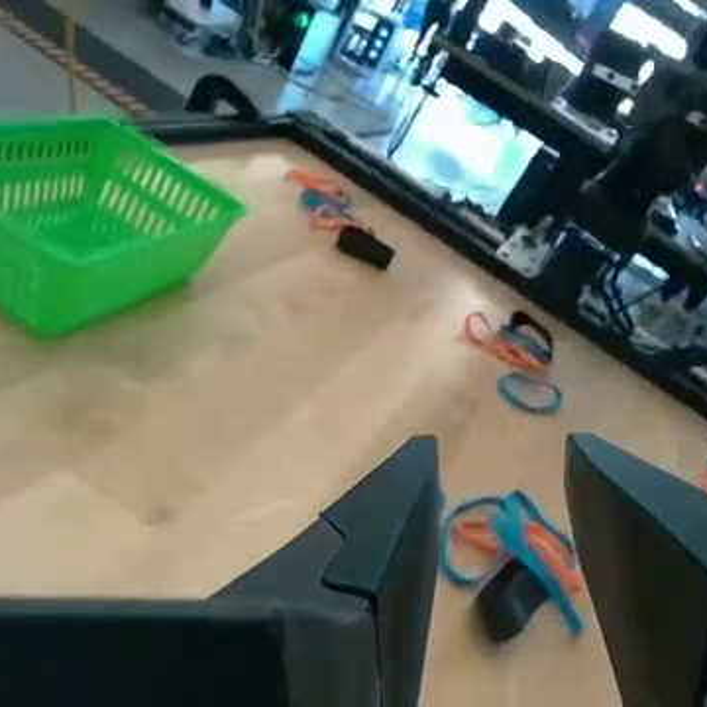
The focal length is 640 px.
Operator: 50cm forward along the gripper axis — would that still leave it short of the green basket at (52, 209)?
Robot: no
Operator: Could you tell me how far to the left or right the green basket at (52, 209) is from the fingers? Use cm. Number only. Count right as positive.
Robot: -24.9
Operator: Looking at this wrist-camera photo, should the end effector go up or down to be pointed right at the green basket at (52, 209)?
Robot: up
